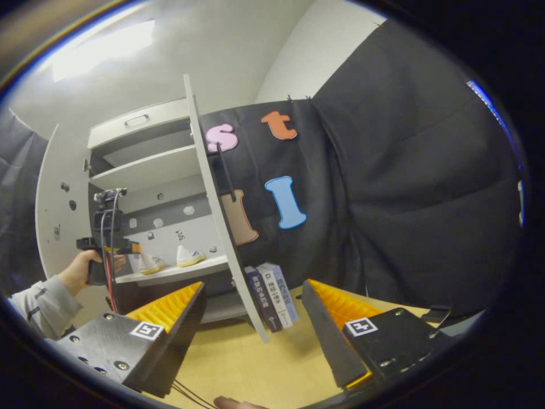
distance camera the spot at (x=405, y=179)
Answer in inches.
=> Somewhere near 25.4 inches.
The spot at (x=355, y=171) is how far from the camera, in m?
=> Roughly 0.948 meters.
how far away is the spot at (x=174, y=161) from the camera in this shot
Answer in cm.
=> The spot at (x=174, y=161) sits about 61.5 centimeters away.
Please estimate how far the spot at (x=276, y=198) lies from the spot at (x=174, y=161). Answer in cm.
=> I'd say 54.8 centimeters.
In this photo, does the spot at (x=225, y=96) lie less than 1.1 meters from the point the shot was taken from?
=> No.
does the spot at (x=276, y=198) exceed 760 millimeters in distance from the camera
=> Yes.
